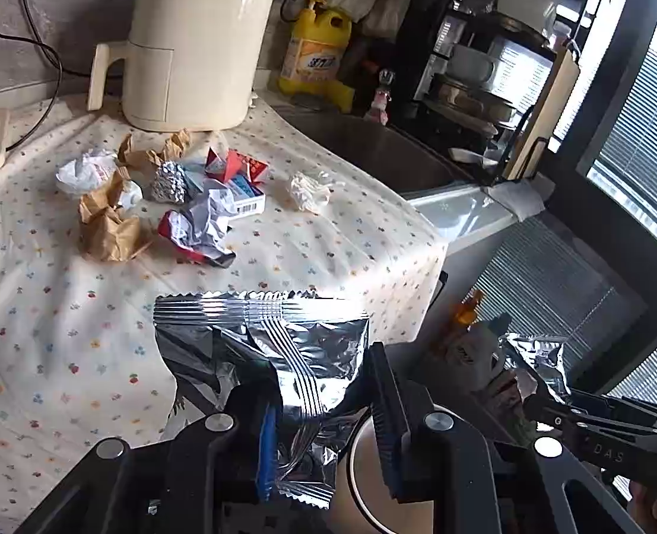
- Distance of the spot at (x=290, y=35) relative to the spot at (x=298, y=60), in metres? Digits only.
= 0.086
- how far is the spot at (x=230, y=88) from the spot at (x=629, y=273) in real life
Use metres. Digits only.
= 0.958
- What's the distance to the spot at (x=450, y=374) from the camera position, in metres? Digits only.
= 1.034
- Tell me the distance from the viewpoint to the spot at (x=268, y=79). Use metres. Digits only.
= 0.766
